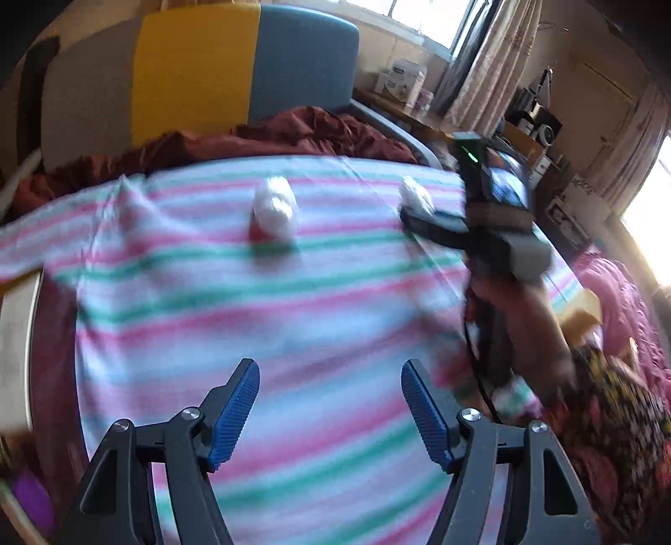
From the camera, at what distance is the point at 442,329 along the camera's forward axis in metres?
0.224

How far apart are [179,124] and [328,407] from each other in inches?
33.45

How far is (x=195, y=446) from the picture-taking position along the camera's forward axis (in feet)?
0.202

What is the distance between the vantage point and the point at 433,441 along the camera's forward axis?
7.4cm

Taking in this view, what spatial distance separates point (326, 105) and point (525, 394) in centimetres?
96.5

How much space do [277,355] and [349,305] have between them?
0.076 m

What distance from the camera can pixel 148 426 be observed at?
2.57 inches

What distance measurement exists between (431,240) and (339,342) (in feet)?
0.372

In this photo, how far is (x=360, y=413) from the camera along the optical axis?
6.26 inches

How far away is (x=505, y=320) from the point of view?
0.175 metres

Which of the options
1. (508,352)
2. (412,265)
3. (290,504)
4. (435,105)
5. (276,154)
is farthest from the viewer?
(435,105)

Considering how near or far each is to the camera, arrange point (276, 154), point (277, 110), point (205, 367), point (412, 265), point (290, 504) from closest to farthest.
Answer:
point (290, 504) → point (205, 367) → point (412, 265) → point (276, 154) → point (277, 110)

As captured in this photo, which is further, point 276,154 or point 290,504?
point 276,154

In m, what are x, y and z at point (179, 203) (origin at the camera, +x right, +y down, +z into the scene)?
(-0.164, -0.099, 0.235)

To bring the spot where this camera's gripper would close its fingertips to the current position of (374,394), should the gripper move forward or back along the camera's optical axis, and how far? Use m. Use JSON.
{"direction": "forward", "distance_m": 0.040}

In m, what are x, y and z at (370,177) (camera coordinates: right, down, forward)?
(0.062, -0.180, 0.369)

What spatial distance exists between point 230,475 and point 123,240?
0.738ft

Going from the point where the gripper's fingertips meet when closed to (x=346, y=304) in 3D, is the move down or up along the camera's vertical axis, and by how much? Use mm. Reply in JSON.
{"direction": "up", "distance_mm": 26}

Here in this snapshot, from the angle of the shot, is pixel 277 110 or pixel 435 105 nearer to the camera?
pixel 277 110

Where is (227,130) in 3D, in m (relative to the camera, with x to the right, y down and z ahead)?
(-0.328, -0.522, 0.657)

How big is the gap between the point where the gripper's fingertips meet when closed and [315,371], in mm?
46

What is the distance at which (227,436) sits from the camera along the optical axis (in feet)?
0.244

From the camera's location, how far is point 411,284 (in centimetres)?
25.1

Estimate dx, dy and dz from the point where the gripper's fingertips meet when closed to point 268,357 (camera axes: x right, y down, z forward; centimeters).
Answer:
(-4.1, 0.9, 3.7)

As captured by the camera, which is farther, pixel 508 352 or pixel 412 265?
pixel 412 265

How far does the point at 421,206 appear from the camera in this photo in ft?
0.928

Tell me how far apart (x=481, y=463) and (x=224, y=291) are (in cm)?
19.0
